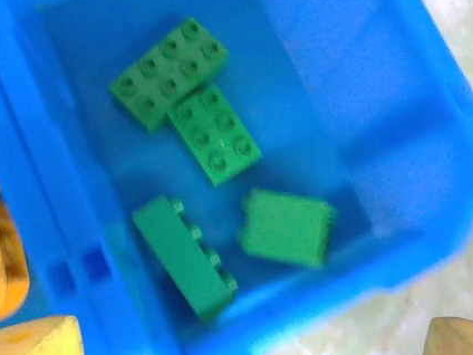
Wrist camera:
If this photo were mirrored side-to-side, on which side of centre would the blue tray at (345, 84) be: right or left?
Answer:
Left
If the robot turned its wrist camera as little as possible so that the blue tray at (345, 84) just slipped out of view, would it turn right or left?
Answer:
Left
